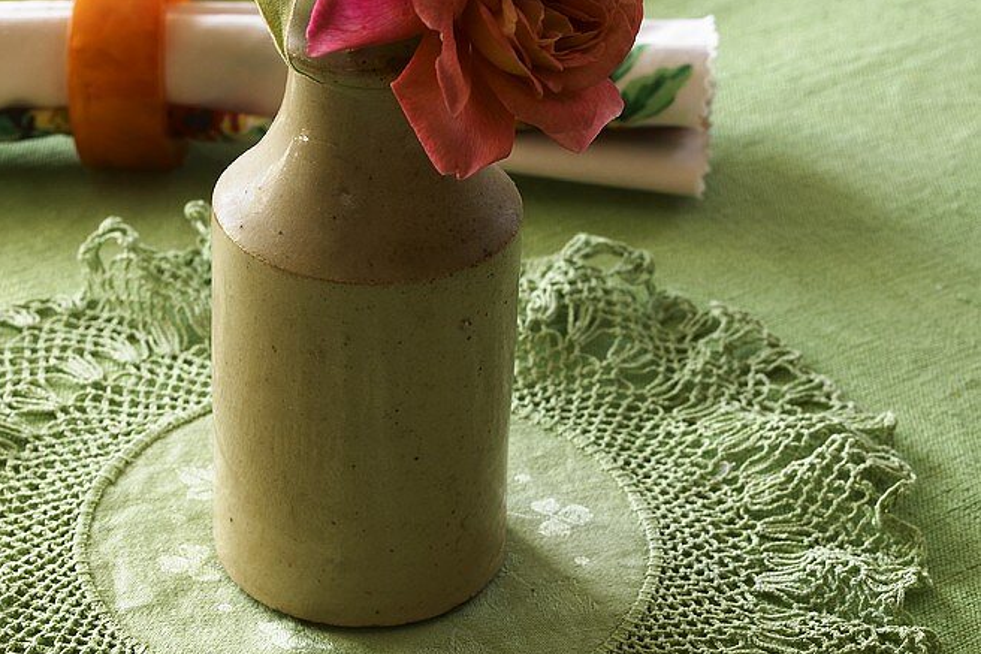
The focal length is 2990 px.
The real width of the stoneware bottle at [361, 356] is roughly seven centimetres.
